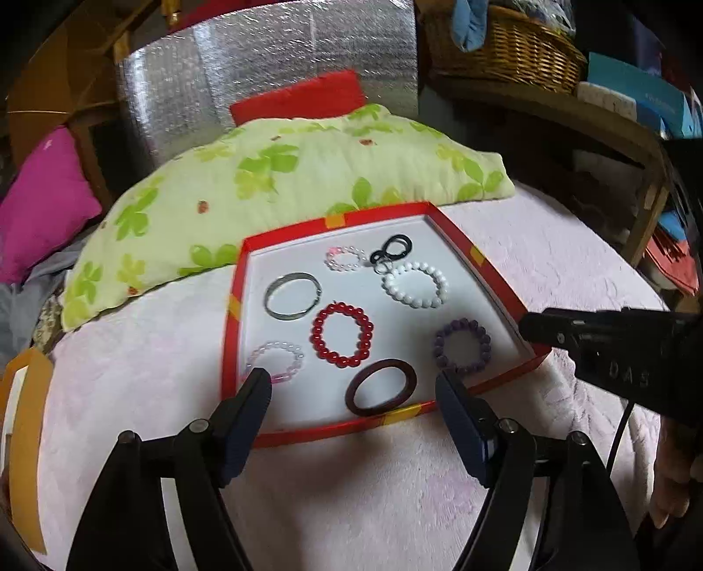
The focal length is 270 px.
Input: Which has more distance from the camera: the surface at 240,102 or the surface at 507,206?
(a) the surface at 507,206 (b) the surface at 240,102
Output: b
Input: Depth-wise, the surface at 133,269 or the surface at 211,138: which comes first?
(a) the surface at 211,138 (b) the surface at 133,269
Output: b
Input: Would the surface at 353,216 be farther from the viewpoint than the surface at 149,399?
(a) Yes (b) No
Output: a
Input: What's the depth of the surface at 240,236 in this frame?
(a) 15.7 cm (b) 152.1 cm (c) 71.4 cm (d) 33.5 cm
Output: d
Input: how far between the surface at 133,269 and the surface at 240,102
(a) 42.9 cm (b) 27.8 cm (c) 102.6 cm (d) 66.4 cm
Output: d
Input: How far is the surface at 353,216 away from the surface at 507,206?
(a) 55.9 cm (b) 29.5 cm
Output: b
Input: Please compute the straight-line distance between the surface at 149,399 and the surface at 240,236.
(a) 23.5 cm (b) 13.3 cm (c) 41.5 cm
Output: a
